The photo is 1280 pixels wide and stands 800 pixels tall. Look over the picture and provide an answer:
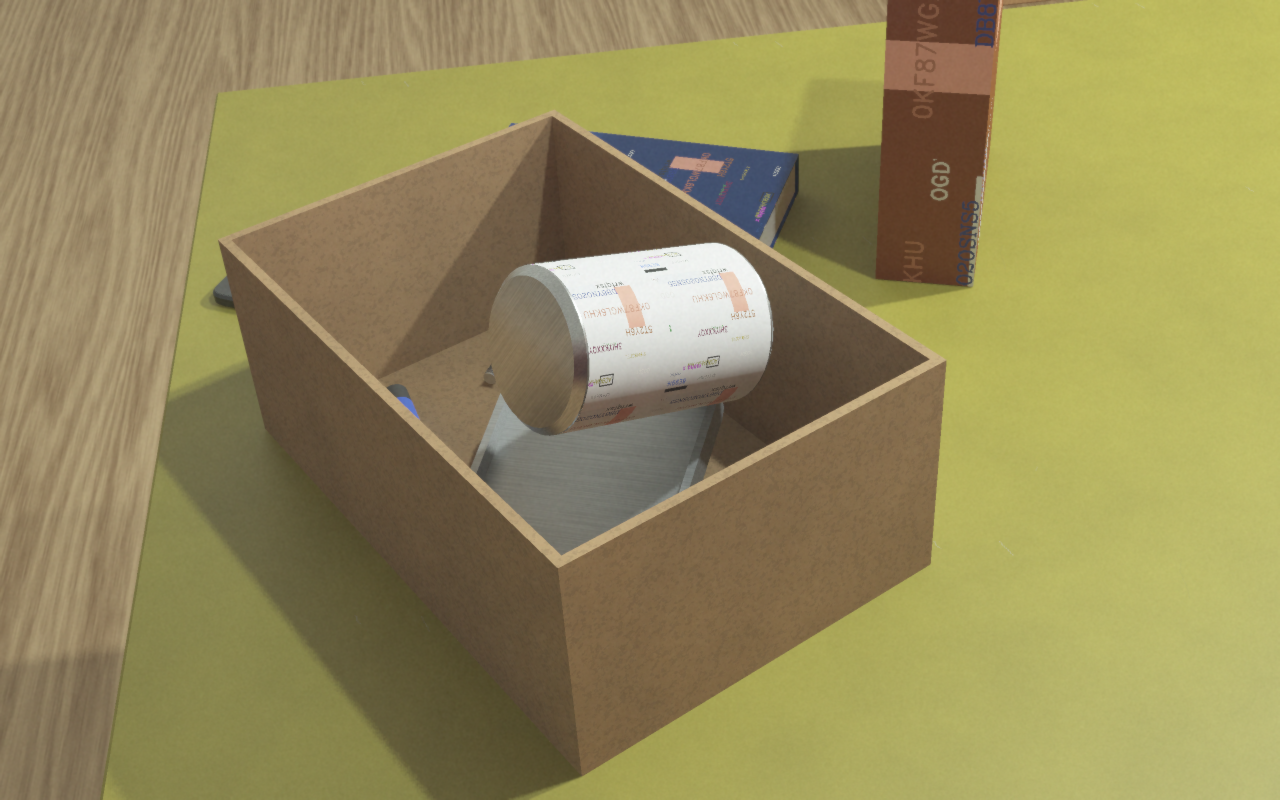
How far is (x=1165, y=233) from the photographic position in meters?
0.979

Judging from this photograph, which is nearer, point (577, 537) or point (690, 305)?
point (690, 305)

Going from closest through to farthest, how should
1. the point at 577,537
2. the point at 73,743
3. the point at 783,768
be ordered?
the point at 783,768 < the point at 577,537 < the point at 73,743

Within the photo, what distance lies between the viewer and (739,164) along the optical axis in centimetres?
101.5

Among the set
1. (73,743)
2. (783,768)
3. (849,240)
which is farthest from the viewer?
(73,743)

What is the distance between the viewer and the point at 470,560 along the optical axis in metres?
0.684

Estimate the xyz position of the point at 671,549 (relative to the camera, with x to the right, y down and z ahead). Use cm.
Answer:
(1.2, 5.9, 64.1)

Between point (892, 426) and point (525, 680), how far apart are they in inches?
7.45

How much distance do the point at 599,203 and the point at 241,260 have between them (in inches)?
7.83

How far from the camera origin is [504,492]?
0.792 metres

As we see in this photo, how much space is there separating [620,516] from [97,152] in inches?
83.35

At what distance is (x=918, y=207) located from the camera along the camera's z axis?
3.019 feet

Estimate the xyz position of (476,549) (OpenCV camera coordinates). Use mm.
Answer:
(-67, 62, 672)

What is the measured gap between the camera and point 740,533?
2.178 ft

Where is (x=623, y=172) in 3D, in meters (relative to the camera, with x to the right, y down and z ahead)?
(-0.009, -0.118, 0.845)

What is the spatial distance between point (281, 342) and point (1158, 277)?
1.642ft

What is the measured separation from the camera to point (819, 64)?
3.861 ft

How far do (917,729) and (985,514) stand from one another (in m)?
0.142

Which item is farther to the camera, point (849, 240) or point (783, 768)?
point (849, 240)

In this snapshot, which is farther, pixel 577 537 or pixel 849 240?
pixel 849 240

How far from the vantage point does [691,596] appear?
66.5cm

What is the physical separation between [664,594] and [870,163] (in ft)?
1.612

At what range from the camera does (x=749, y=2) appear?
2.956m
